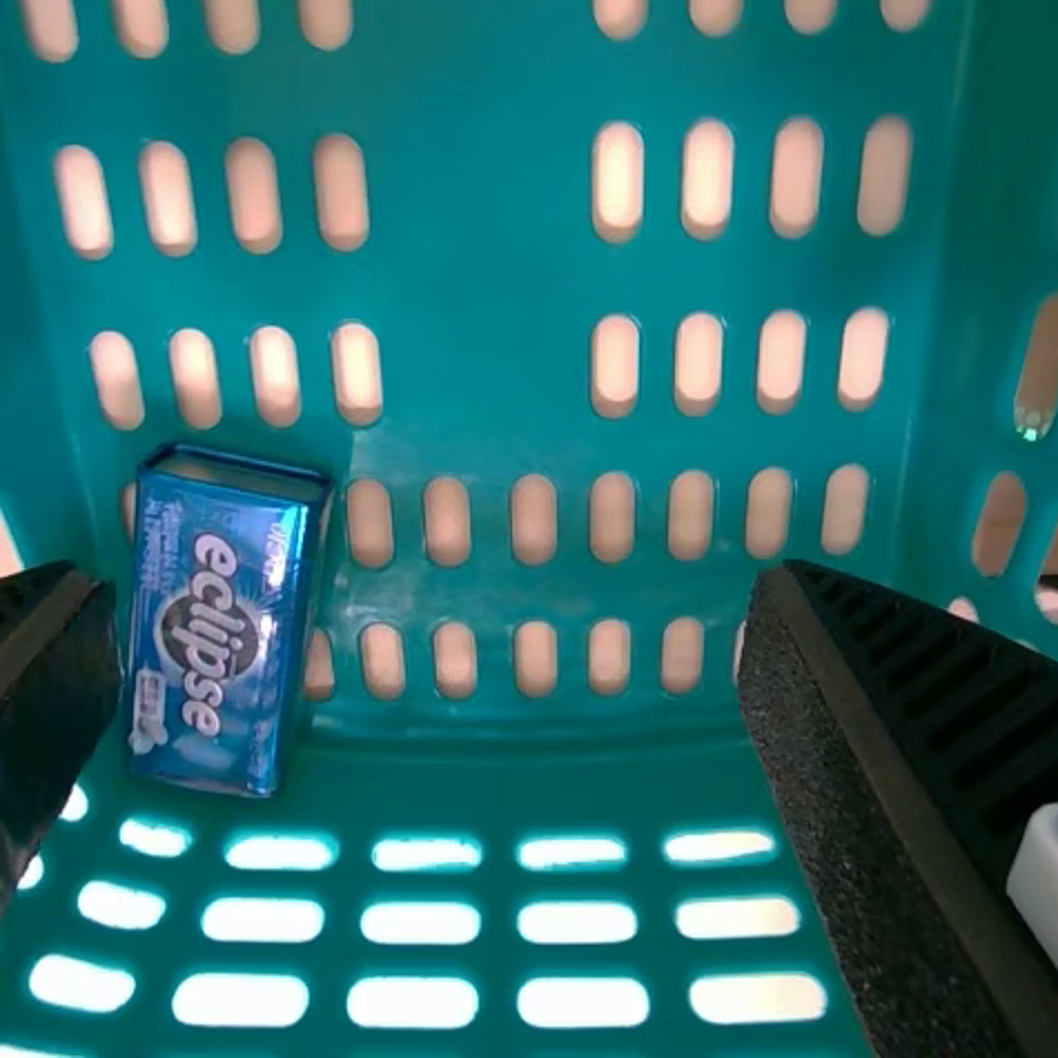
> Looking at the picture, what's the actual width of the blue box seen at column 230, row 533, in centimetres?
3.9 centimetres
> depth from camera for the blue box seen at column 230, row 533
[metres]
0.185 metres
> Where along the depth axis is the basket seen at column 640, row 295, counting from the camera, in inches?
7.2 inches
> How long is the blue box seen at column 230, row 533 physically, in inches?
3.1 inches
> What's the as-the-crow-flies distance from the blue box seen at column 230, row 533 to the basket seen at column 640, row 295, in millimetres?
100 millimetres
